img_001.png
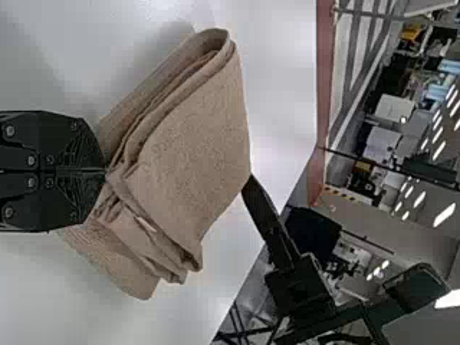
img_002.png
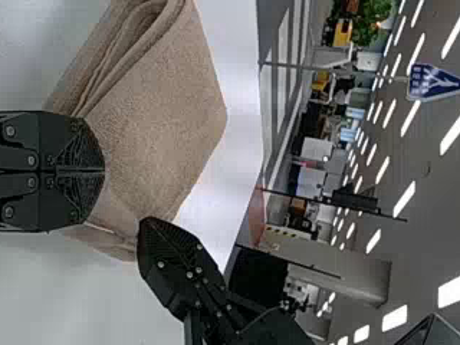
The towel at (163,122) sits 27cm from the camera.
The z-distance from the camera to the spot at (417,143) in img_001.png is 942cm.
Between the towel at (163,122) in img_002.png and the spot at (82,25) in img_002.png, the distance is 10cm.
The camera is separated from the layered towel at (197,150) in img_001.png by 27cm.
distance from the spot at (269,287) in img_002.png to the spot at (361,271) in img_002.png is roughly 294cm
